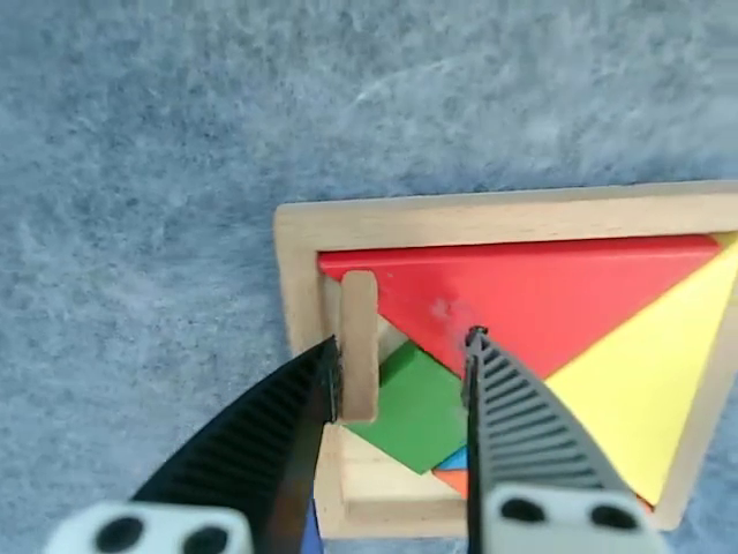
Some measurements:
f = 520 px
Q1. The tray at (x=461, y=218) nearer to the lens than pixel (x=564, y=513)? Answer yes or no.
A1. No.

Q2. Measure the tray at (x=461, y=218) to pixel (x=178, y=218), straight line. Report lengths in cm.
A2. About 7cm apart.

Q3. What depth would a depth sensor at the camera report for pixel (x=31, y=169) (cm)?
A3. It's about 12cm away.

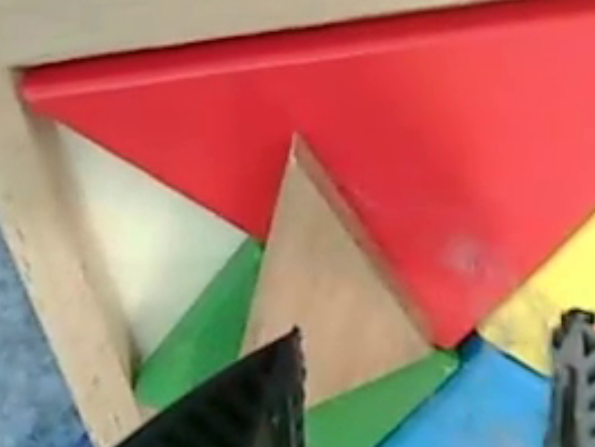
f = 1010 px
Q4. Measure the plain wooden triangle at (x=324, y=286) to the red triangle at (x=499, y=106), straight line. Report lengths in cm.
A4. About 3cm apart.

Q5. What depth would a depth sensor at the camera report for the plain wooden triangle at (x=324, y=286) (cm)?
A5. It's about 13cm away.

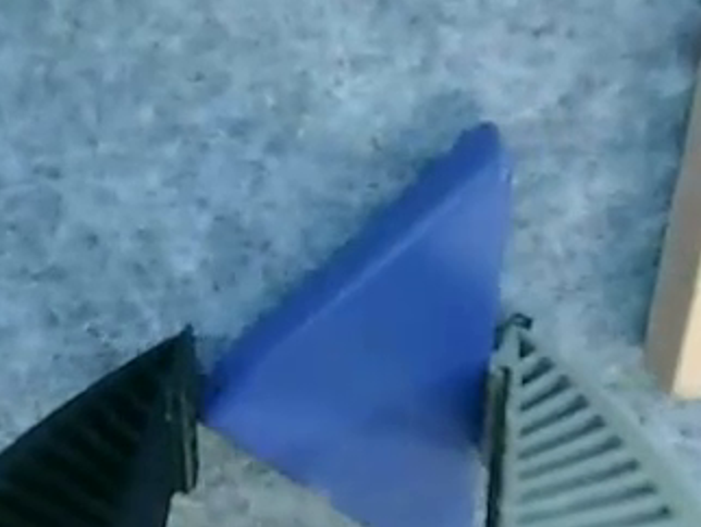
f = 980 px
Q6. Measure pixel (x=493, y=210) to pixel (x=336, y=223), straight line. Report lengths in cm.
A6. About 2cm apart.

Q7. What depth would a depth sensor at the camera report for the dark blue triangle at (x=379, y=360) (cm)?
A7. It's about 11cm away.

